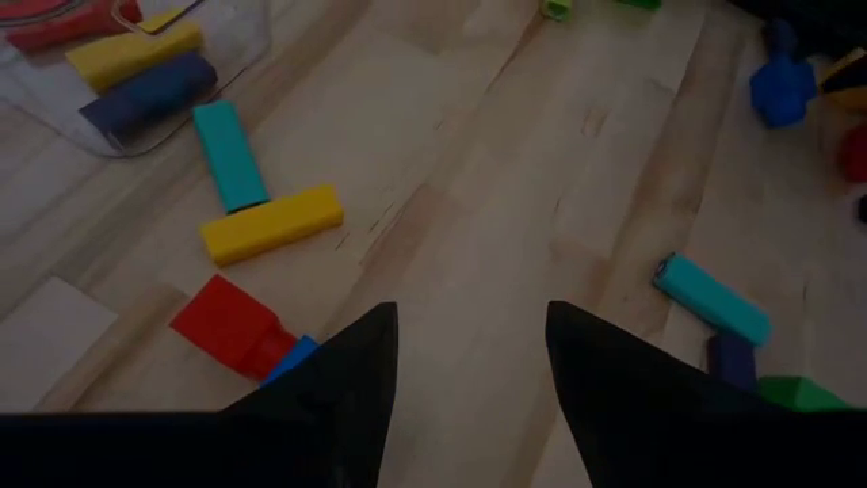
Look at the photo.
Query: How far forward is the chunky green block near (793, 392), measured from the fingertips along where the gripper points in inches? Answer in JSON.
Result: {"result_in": 4.5}
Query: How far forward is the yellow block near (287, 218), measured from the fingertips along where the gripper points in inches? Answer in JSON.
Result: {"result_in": 5.6}
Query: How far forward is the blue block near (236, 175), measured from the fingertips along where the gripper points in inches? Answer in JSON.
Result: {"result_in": 6.2}
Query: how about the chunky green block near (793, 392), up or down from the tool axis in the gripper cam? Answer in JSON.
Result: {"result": "down"}
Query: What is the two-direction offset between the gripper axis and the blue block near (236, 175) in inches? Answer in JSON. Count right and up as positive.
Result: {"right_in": -5.0, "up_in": 0.3}
